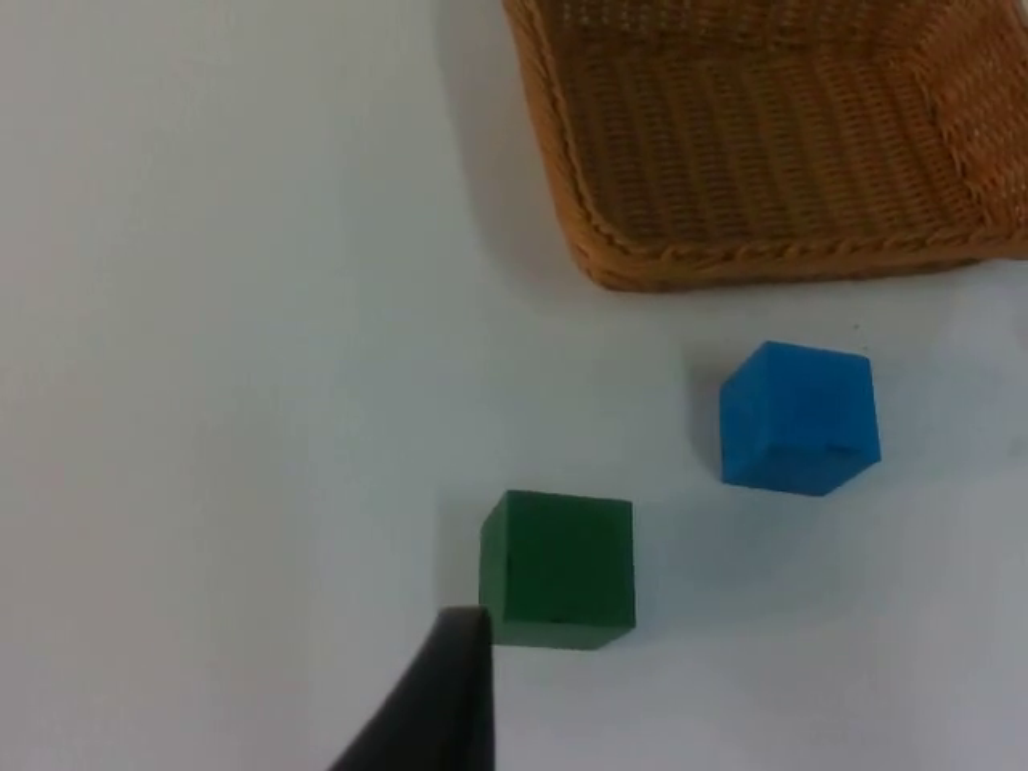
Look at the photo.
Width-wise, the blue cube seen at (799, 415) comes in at 6.7 cm.
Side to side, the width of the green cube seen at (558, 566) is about 6.1 cm.
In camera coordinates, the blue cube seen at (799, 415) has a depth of 41.1 cm.
